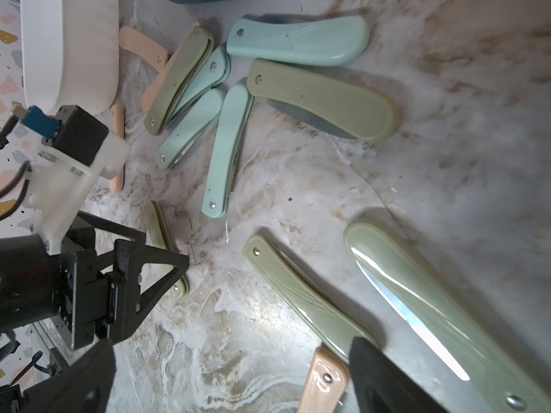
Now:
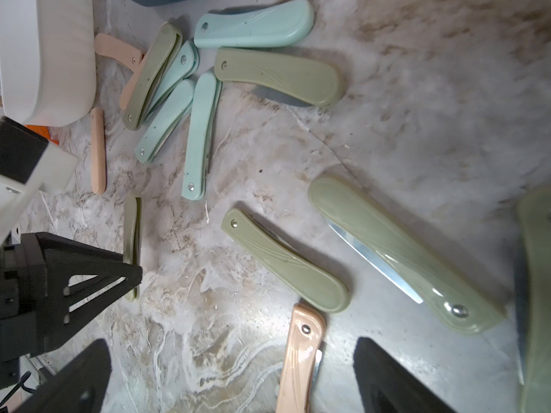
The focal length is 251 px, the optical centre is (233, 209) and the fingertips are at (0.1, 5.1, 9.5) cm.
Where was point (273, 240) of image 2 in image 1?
[298, 278]
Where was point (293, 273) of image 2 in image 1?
[317, 317]
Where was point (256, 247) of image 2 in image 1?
[278, 282]
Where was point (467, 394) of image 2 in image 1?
out of view
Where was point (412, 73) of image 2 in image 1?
[486, 119]
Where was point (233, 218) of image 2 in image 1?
[256, 246]
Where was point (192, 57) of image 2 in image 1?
[222, 64]
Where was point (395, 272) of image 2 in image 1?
[439, 342]
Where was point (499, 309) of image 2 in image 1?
out of view
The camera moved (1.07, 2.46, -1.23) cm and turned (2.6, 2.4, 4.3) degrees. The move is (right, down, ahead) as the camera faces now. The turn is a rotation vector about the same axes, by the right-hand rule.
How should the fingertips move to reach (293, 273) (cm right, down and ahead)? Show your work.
Same point in image 1: (317, 317)
Lens distortion: small
With the camera's turn undone = (317, 317) rotated by (-2.6, -2.4, -4.3) degrees = (315, 323)
Shift in y = 323 - 273 = 50 px
Pixels from centre = 323 - 209 = 114 px
Depth = (focal length × move down - pixels from centre × move ahead) / shift = (251 × 2.46 - 114 × (-1.23)) / 50 = (617.46 - (-140.22)) / 50 = 757.68 / 50 = 15.2 cm
Right of the camera ≈ 3.6 cm
Down from the camera ≈ 3.6 cm
Offset = (right, down, depth) - fingertips = (3.6, 3.6, 15.2) - (0.1, 5.1, 9.5) = (3.5, -1.5, 5.7) cm
Between the fingers? no
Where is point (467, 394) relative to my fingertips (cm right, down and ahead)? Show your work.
Same point in image 1: out of view, so can't triangulate
Estimated depth ≈ 12.0 cm
Right of the camera ≈ 11.2 cm
Down from the camera ≈ 8.3 cm
Offset = (right, down, depth) - fingertips = (11.2, 8.3, 12.0) - (0.1, 5.1, 9.5) = (11.1, 3.2, 2.5) cm
Between the fingers? no
